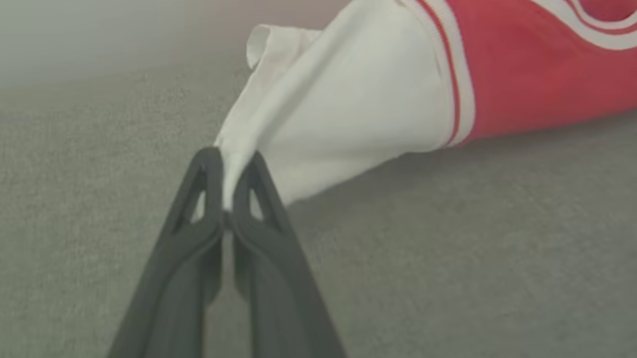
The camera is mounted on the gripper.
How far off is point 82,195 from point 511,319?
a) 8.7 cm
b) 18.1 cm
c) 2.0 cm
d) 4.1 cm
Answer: b
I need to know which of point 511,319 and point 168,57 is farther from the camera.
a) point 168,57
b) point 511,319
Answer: a
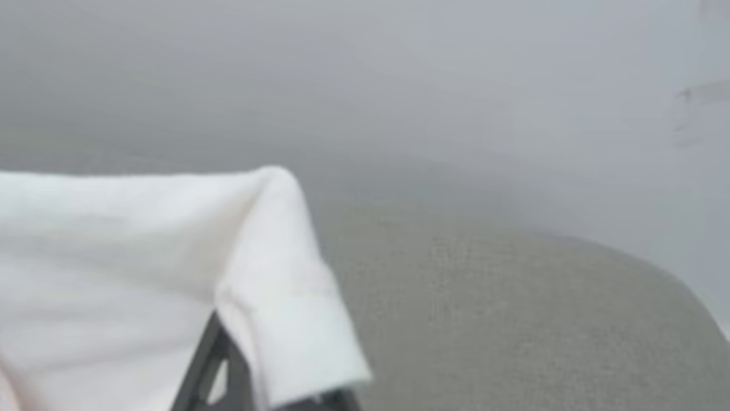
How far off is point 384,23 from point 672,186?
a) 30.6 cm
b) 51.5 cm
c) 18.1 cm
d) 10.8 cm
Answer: a
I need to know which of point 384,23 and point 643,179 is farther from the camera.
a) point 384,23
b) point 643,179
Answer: b
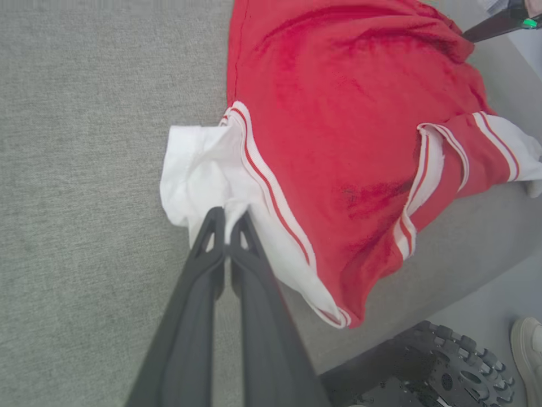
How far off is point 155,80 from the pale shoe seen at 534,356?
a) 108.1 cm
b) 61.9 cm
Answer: a
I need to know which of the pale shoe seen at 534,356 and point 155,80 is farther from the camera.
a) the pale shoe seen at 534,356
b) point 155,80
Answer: a
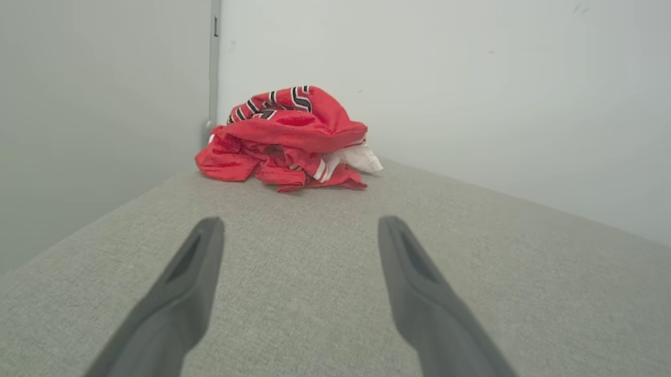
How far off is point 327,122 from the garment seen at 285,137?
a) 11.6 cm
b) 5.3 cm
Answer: b
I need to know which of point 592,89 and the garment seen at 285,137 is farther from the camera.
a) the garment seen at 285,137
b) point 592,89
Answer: b
